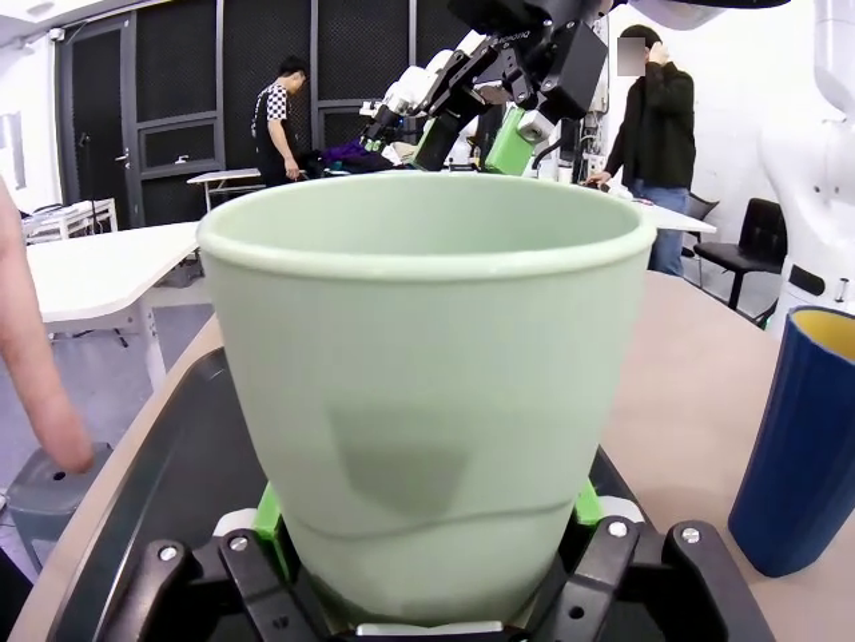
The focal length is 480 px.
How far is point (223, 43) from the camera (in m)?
3.58
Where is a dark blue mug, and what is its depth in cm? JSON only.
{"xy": [794, 502], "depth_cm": 15.7}
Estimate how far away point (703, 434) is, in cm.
28.8
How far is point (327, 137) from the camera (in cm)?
408.9
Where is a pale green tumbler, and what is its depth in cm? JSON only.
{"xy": [429, 327], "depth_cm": 5.7}
